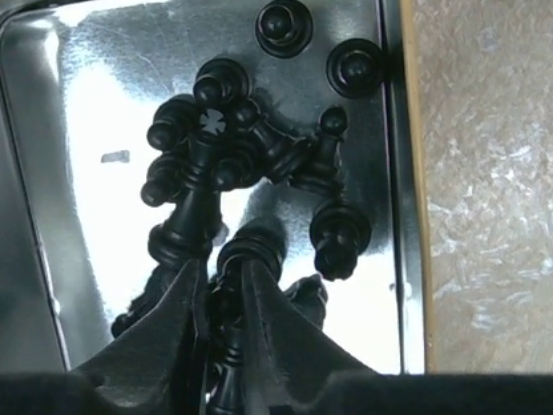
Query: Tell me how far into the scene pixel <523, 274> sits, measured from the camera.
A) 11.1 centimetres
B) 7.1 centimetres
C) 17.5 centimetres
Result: C) 17.5 centimetres
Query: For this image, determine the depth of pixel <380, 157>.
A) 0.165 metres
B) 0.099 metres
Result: A) 0.165 metres
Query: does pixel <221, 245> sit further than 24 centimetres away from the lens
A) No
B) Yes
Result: A) No
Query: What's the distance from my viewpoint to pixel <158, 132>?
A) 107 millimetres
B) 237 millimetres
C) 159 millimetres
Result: C) 159 millimetres
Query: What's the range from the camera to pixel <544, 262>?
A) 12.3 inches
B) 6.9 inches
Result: B) 6.9 inches
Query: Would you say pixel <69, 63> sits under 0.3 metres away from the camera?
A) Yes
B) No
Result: A) Yes
